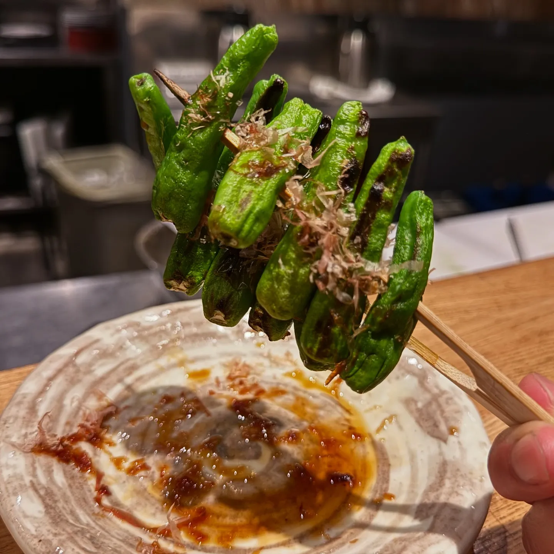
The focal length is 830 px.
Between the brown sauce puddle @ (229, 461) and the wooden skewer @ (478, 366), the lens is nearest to the wooden skewer.
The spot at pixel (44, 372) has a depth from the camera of 25.1 cm.
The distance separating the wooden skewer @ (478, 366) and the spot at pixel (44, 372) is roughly 12.8 cm.
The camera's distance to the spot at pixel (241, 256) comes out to 21.1 cm.
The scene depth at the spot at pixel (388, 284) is 20.2 cm.
